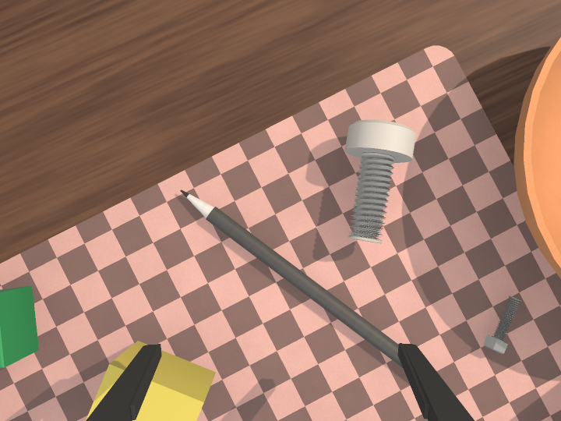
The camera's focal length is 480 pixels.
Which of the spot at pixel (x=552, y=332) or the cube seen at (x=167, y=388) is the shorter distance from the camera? cube seen at (x=167, y=388)
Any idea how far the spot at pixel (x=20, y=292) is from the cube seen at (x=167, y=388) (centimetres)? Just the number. 8.5
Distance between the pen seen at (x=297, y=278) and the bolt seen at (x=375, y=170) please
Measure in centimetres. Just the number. 6.1
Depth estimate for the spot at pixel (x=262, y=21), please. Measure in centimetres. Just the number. 23.7
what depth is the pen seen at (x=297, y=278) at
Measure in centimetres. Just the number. 22.2
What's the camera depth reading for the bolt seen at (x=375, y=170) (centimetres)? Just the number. 21.0
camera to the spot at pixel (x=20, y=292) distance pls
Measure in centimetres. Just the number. 21.5
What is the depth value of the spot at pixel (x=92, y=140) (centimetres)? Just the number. 23.3
